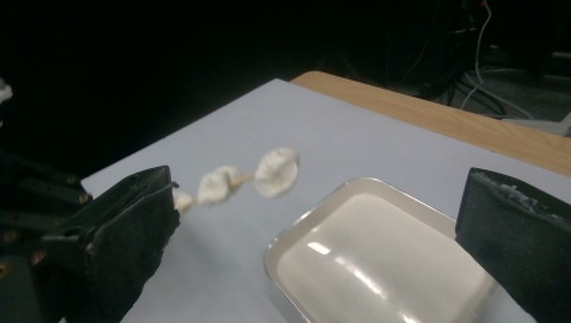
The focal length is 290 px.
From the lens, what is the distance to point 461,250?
0.25m

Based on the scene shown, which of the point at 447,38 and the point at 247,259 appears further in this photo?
the point at 447,38

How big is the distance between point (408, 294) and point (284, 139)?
26.0 cm

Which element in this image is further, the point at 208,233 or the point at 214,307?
the point at 208,233

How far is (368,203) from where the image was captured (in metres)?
0.30

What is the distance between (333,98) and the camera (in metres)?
0.49

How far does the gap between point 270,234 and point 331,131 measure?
18.8 cm

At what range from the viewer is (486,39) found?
1542 millimetres

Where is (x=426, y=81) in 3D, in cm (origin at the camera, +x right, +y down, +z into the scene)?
(71.3, -40.3, 147.2)

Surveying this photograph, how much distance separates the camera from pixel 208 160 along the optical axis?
42.2 cm

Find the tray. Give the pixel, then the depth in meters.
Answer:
(317, 236), 0.286 meters

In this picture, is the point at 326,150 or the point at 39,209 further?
the point at 326,150

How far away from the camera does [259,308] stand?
244 millimetres

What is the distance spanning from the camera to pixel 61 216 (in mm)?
192

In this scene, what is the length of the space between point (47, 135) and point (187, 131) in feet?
1.41

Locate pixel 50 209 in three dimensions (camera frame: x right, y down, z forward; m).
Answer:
(-0.154, 0.032, 0.191)

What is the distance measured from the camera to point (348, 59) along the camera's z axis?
5.095 feet

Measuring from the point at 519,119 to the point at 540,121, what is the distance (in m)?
0.07
